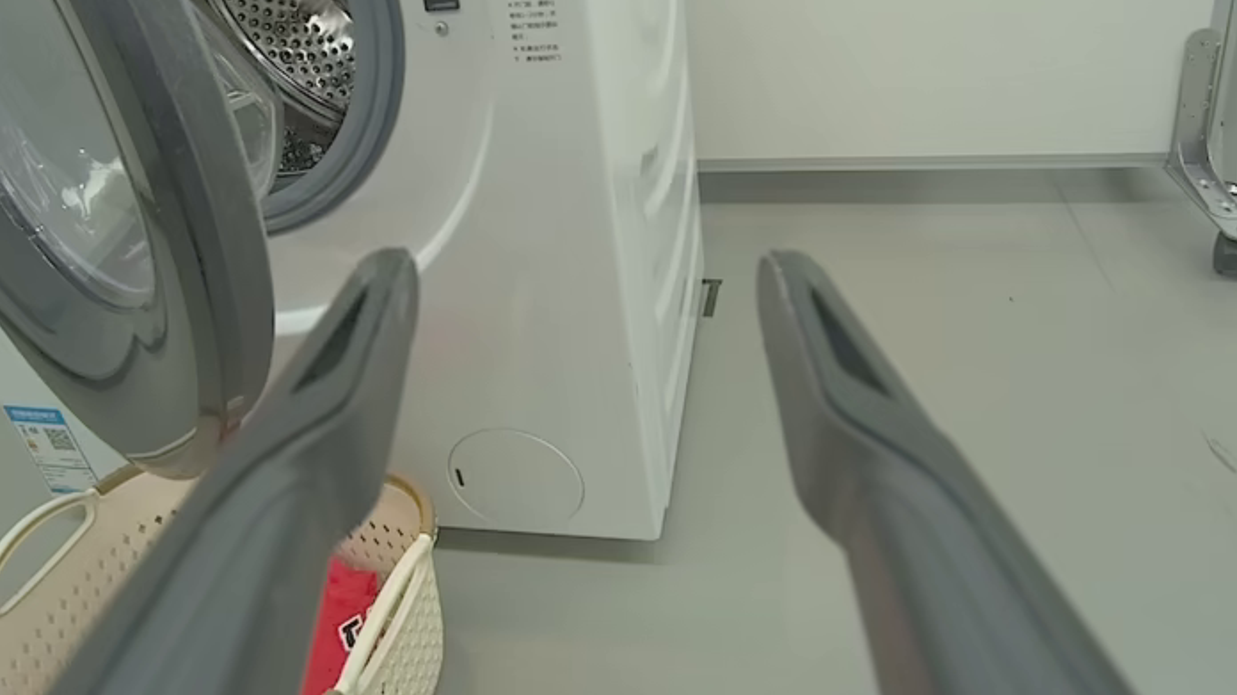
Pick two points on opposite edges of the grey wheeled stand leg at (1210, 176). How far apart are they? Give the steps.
Actual size ≈ 26.1 cm
Endpoints: (1184, 63), (1234, 277)
Size in pixels = √((1234 − 1184)² + (277 − 63)²) = 220 px
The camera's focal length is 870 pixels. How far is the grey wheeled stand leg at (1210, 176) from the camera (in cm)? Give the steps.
Depth = focal length × actual size ÷ size in pixels = 870 × 26.1 ÷ 220 = 103.2 cm
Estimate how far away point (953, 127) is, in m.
1.121
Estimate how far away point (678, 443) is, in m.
0.853
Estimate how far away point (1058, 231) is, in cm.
110.0
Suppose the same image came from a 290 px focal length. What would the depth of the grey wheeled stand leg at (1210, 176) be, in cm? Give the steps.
Depth = focal length × actual size ÷ size in pixels = 290 × 26.1 ÷ 220 = 34.4 cm
